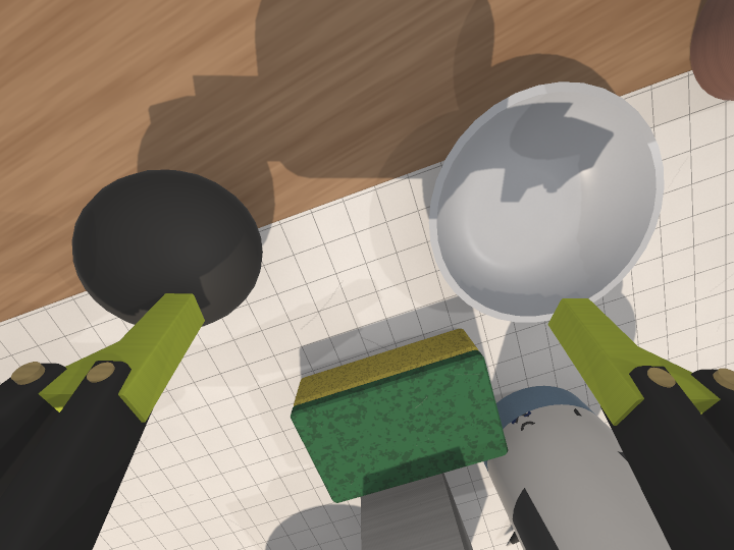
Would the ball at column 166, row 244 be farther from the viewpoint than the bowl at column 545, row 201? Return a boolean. false
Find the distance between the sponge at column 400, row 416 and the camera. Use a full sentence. From the lens, the sponge at column 400, row 416 is about 136 millimeters away.
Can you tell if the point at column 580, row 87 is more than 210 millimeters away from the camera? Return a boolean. false
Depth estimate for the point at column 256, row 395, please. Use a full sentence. The point at column 256, row 395 has a depth from the camera of 163 millimeters.
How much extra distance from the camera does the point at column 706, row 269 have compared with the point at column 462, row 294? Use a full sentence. The front-to-back separation from the point at column 462, row 294 back to the point at column 706, row 269 is 24 millimeters.
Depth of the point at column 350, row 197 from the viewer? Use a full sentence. Seen from the camera, the point at column 350, row 197 lies at a depth of 135 millimeters.
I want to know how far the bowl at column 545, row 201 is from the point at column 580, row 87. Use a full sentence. The distance separating the bowl at column 545, row 201 and the point at column 580, row 87 is roughly 44 millimeters.
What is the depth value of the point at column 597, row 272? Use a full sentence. The image puts the point at column 597, row 272 at a depth of 131 millimeters.
